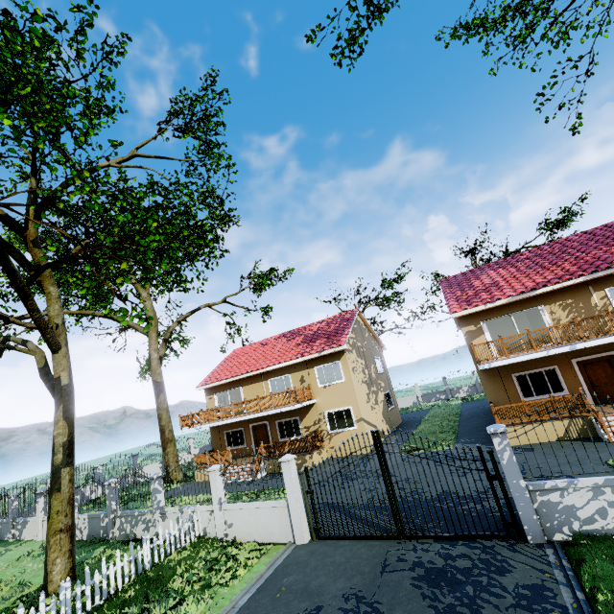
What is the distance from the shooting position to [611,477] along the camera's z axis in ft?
22.1

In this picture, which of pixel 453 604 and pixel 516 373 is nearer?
pixel 453 604

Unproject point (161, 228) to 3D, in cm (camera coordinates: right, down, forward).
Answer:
(-557, -300, 1177)

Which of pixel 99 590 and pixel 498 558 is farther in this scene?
pixel 99 590

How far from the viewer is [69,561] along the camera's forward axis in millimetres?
9766

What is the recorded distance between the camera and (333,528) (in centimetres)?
945

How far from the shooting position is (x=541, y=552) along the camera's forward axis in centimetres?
670

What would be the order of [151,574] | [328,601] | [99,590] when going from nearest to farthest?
[328,601] → [99,590] → [151,574]

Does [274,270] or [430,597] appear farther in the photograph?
[274,270]

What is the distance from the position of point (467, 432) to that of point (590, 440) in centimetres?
654

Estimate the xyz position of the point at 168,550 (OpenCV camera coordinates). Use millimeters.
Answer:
(-4639, 8138, 10273)

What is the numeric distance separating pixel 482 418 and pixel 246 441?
1696 cm

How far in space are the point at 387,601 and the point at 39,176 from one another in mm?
12341

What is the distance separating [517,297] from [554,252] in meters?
5.27

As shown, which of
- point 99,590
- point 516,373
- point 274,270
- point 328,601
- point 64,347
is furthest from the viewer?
point 274,270

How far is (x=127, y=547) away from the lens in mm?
11742

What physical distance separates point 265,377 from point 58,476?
1386cm

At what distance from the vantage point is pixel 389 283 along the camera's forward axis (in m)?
43.5

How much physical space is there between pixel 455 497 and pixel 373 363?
605 inches

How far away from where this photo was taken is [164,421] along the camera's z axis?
24.8m

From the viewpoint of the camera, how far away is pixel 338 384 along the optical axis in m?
20.5

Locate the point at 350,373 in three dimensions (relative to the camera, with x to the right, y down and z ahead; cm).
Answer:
(287, 438, 2016)

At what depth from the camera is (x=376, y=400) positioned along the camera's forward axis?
23.1 m
